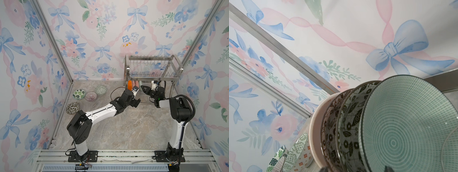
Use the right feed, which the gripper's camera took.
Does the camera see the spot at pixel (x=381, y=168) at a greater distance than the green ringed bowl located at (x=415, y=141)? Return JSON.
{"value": false}
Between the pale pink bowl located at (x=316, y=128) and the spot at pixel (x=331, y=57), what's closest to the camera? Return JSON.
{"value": "pale pink bowl located at (x=316, y=128)"}
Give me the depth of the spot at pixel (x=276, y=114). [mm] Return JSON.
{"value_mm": 801}
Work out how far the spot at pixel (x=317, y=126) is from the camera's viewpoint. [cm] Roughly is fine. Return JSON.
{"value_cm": 19}
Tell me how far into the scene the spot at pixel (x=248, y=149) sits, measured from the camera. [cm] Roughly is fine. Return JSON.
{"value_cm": 70}
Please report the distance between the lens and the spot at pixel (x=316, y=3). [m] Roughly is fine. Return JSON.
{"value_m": 0.30}
